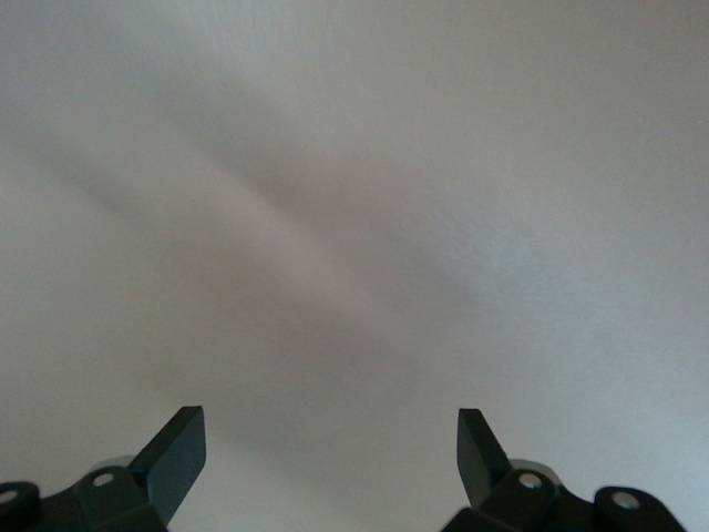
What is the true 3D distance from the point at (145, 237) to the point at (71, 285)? distance from the point at (145, 237) to the point at (71, 285) is roughly 59 mm
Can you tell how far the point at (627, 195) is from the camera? Along the camera's viewing axis, the point at (627, 195) is 277 mm out.
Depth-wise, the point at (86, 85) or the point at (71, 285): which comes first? Comparing the point at (86, 85) and the point at (71, 285), the smaller distance from the camera belongs to the point at (86, 85).
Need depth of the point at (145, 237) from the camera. The point at (145, 237) appears at a camera distance of 262 mm.
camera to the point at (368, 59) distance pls The range from the camera to the point at (368, 59) is 235 mm.
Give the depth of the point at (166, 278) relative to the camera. The range from the camera to the point at (166, 278) is 273 mm.
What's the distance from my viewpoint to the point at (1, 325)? Seen from the camera, the point at (1, 325) lies at a depth of 276 mm.
